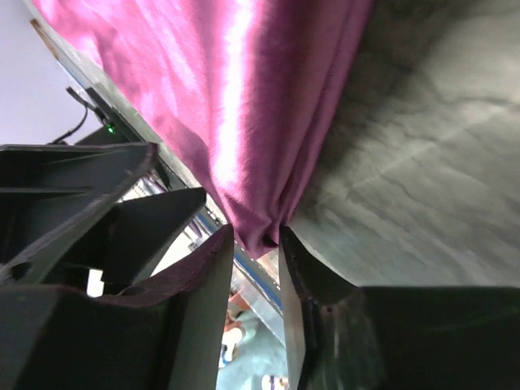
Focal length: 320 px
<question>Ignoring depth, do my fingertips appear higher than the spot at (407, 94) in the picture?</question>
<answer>no</answer>
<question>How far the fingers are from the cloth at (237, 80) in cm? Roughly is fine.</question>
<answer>8</answer>
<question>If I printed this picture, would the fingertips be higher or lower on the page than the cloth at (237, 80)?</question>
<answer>lower</answer>
